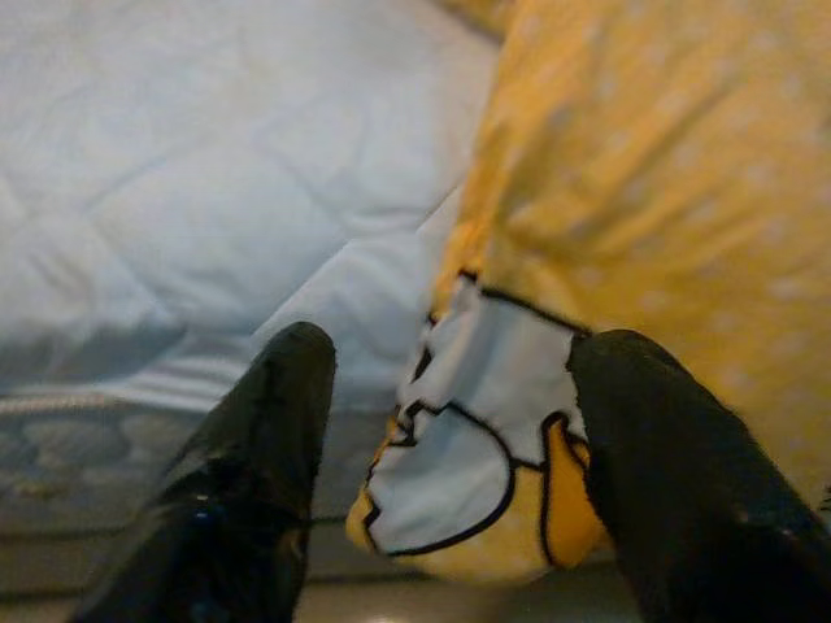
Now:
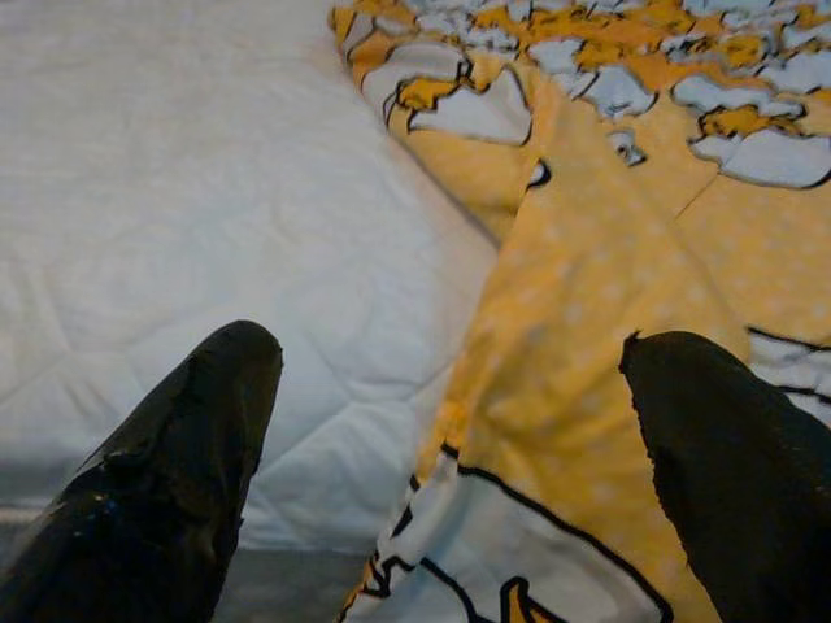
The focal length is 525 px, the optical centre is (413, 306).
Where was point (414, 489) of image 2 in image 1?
[432, 326]
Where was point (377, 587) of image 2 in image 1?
[402, 438]
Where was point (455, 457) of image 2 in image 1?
[475, 281]
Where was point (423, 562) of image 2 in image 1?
[451, 405]
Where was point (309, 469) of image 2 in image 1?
[312, 318]
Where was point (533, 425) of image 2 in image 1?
[564, 231]
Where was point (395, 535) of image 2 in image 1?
[416, 378]
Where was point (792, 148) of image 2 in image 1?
out of view
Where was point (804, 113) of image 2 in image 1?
out of view
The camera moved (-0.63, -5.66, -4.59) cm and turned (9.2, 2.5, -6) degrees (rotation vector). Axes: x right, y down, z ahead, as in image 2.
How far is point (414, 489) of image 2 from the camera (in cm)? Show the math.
Match in image 1: (432, 326)
Lens distortion: small
Without the rotation = (432, 326) rotated by (-9.2, -2.5, 6) degrees = (403, 412)
Shift in y = 412 - 489 = -77 px
Pixels from centre = 412 - 306 = 106 px
Depth = (focal length × move down - pixels from centre × move ahead) / shift = (525 × (-5.66) - 106 × (-4.59)) / (-77) = (-2971.5 - (-486.54)) / (-77) = -2484.96 / (-77) = 32.3 cm
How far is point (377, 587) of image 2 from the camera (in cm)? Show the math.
Match in image 1: (402, 438)
Lens distortion: small
Without the rotation = (402, 438) rotated by (-9.2, -2.5, 6) degrees = (359, 529)
Shift in y = 529 - 587 = -58 px
Pixels from centre = 529 - 306 = 223 px
Depth = (focal length × move down - pixels from centre × move ahead) / shift = (525 × (-5.66) - 223 × (-4.59)) / (-58) = (-2971.5 - (-1023.57)) / (-58) = -1947.93 / (-58) = 33.6 cm
